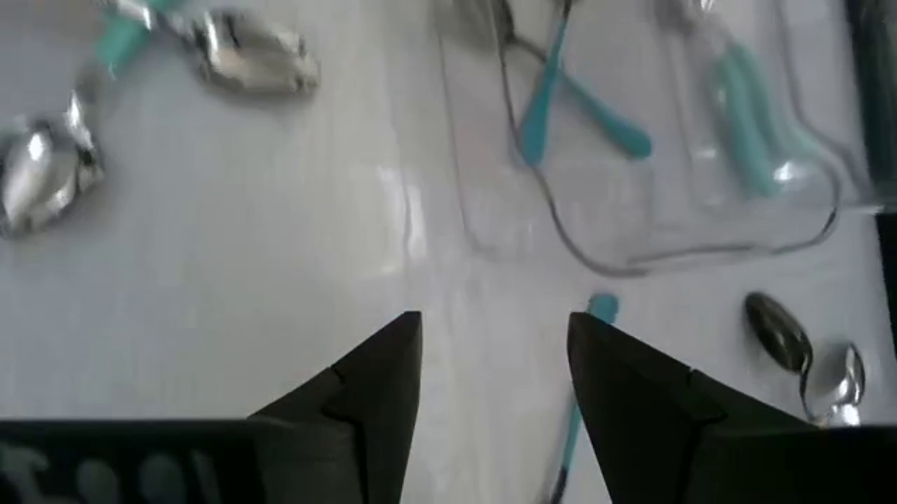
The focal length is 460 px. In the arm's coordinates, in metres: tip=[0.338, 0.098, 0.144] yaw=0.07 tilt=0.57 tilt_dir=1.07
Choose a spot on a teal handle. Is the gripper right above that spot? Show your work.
Teal handle: at (627, 135)
Spot straight below the gripper: (381, 315)
Gap right in the picture ≈ 0.171 m
Gap up in the picture ≈ 0.126 m
Picture right, in the arm's axes = (cos(yaw), sin(yaw)) = (cos(0.07), sin(0.07)) = (0.998, 0.070)
Picture up, in the arm's axes = (-sin(yaw), cos(yaw)) = (-0.070, 0.998)
Move = gap right · picture right + gap up · picture up = 0.171 · (0.998, 0.070) + 0.126 · (-0.070, 0.998) = (0.162, 0.138) m
New position = tip + move = (0.338, 0.098) + (0.162, 0.138) = (0.500, 0.236) m
Length of the move = √(0.162² + 0.138²) = 0.213 m
Lined up (within 0.02 m)? 0.213 ≥ 0.02, so no
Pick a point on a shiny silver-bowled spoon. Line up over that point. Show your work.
Shiny silver-bowled spoon: at (254, 58)
Spot straight below the gripper: (381, 315)
Gap right in the picture ≈ -0.071 m
Gap up in the picture ≈ 0.129 m
Picture right, in the arm's axes = (cos(yaw), sin(yaw)) = (cos(0.07), sin(0.07)) = (0.998, 0.070)
Picture up, in the arm's axes = (-sin(yaw), cos(yaw)) = (-0.070, 0.998)
Move = gap right · picture right + gap up · picture up = -0.071 · (0.998, 0.070) + 0.129 · (-0.070, 0.998) = (-0.080, 0.124) m
New position = tip + move = (0.338, 0.098) + (-0.080, 0.124) = (0.258, 0.222) m
Length of the move = √((-0.080)² + 0.124²) = 0.148 m
Already lined up (within 0.02 m)? 0.148 ≥ 0.02, so no
